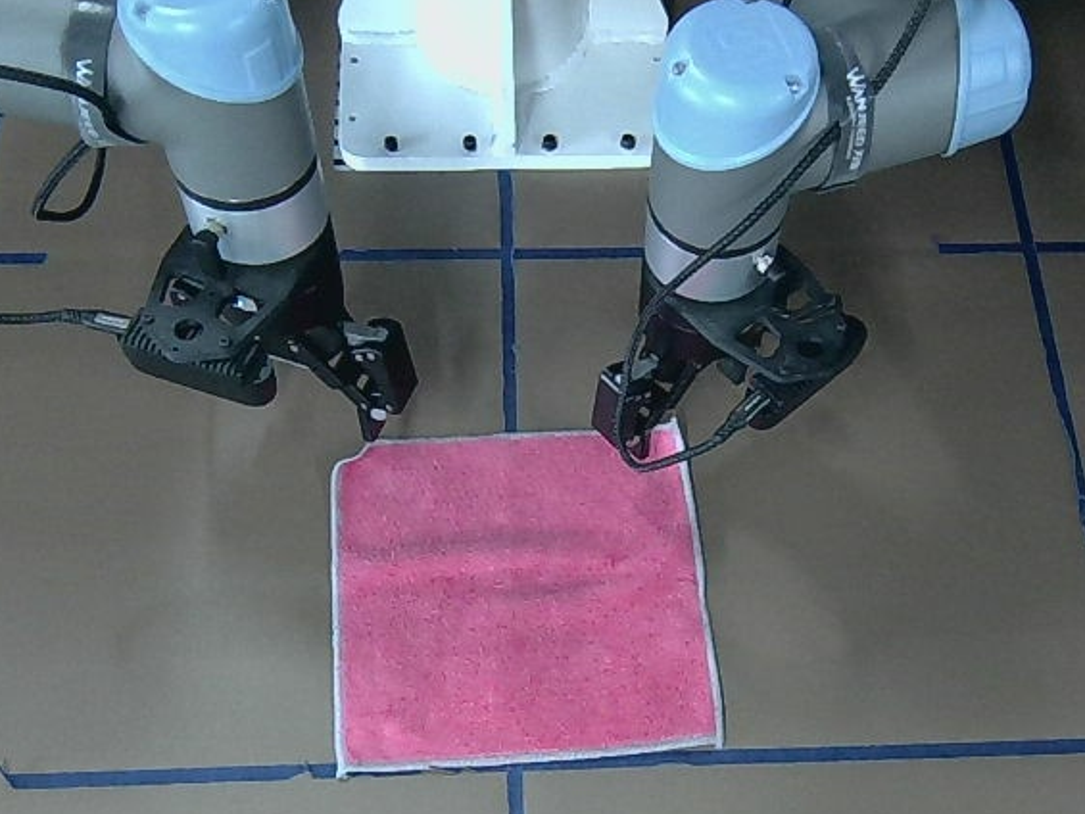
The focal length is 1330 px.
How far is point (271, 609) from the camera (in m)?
0.871
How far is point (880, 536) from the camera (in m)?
0.914
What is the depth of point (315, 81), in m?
1.057
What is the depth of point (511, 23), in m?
0.963
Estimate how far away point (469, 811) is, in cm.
81.7
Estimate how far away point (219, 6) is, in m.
0.588
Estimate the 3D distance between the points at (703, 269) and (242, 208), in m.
0.244
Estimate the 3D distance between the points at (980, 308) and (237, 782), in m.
0.633
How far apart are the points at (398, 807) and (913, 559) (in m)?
0.383
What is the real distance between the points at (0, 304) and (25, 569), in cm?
21.6
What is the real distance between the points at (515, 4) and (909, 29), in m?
0.397
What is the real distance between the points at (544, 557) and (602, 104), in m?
0.397
